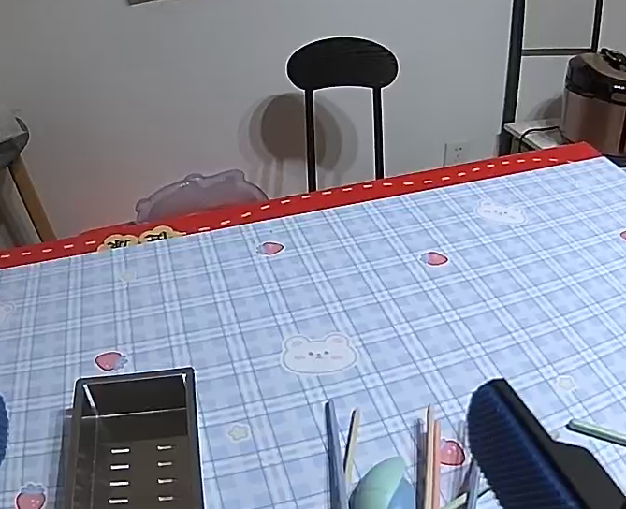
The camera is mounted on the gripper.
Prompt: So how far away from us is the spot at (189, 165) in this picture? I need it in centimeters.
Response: ~144.0 cm.

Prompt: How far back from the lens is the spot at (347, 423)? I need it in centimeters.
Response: ~45.0 cm.

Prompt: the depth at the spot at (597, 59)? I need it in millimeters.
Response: ~1396 mm.

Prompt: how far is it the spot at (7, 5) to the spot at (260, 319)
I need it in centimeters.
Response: ~102.2 cm.

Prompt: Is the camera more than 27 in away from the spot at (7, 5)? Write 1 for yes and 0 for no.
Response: 1

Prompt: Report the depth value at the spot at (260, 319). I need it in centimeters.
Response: ~55.4 cm.

